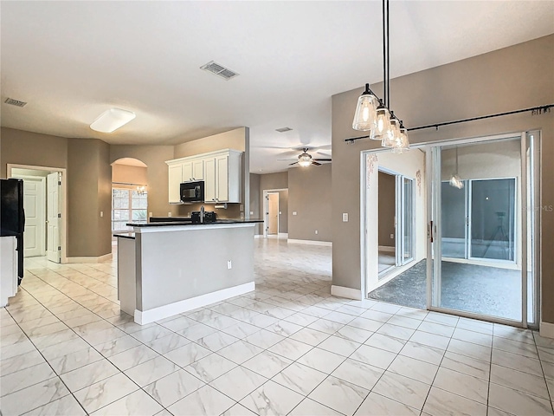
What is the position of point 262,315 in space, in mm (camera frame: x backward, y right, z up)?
(-3340, -164, -1235)

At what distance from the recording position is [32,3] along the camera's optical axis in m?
2.27

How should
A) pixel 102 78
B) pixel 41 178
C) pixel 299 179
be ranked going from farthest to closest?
pixel 299 179 > pixel 41 178 > pixel 102 78

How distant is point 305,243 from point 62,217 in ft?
23.5

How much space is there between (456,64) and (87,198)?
7301 millimetres

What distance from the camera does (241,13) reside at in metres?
2.39

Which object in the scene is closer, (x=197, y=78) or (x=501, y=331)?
(x=501, y=331)

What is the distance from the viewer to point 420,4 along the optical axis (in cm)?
232

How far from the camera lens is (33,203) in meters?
7.51

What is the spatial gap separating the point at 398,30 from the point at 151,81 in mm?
2881

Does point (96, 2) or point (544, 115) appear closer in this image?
point (96, 2)

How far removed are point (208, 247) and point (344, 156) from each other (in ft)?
7.32

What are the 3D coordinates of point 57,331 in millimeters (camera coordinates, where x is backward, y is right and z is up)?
(-2936, -2209, -1242)

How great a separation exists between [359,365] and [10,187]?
5384 millimetres

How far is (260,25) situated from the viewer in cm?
256

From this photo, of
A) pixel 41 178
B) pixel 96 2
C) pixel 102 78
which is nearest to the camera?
pixel 96 2

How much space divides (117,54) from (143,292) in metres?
2.51

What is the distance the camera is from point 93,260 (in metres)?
6.62

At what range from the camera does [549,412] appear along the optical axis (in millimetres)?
1752

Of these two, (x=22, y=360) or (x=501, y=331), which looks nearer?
(x=22, y=360)

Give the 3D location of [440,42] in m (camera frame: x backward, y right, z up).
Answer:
(-2.85, 1.59, 1.62)

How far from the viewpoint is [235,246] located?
4.20 meters

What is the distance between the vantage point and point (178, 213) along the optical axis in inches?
280
